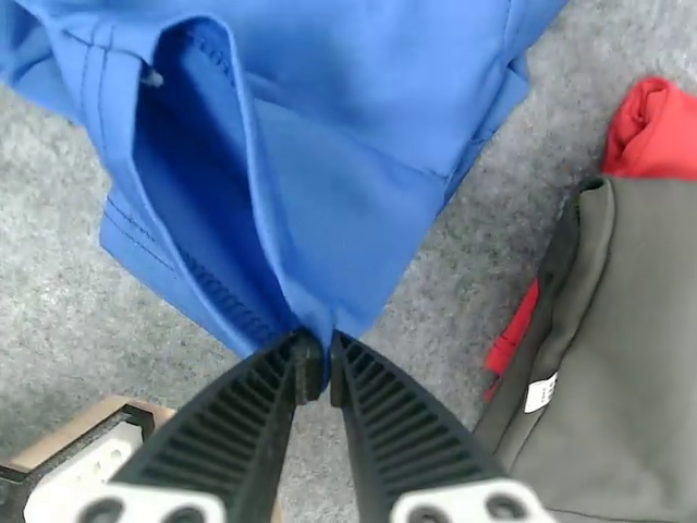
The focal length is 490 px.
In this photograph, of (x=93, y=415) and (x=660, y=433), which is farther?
(x=93, y=415)

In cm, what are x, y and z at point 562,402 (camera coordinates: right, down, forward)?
(8.1, 5.6, 19.6)

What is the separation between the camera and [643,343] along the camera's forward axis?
0.592 feet

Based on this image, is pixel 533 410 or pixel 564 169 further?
pixel 564 169

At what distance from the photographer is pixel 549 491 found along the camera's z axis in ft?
0.706

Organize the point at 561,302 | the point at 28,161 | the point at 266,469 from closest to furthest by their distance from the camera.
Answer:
1. the point at 266,469
2. the point at 561,302
3. the point at 28,161

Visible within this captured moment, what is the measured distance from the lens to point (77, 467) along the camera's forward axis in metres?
0.219

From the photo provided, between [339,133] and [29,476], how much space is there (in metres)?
0.217

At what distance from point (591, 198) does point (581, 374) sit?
0.069 metres

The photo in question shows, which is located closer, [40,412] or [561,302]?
[561,302]

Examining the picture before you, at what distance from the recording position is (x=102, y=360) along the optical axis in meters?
0.225

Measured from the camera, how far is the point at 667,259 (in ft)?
0.550

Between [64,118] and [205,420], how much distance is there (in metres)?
0.168

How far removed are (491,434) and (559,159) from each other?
13.1 cm

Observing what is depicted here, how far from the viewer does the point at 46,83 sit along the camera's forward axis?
0.627 feet

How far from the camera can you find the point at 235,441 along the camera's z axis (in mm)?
90

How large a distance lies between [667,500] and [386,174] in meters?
0.193

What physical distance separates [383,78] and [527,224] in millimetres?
98

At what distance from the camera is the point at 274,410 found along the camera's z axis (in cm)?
10.0

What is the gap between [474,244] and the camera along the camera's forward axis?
23.9cm

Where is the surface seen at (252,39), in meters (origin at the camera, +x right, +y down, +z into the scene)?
(-0.042, -0.087, 0.192)

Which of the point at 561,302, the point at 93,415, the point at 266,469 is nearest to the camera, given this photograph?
the point at 266,469

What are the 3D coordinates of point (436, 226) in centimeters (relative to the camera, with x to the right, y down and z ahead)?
(3.7, -1.7, 23.4)
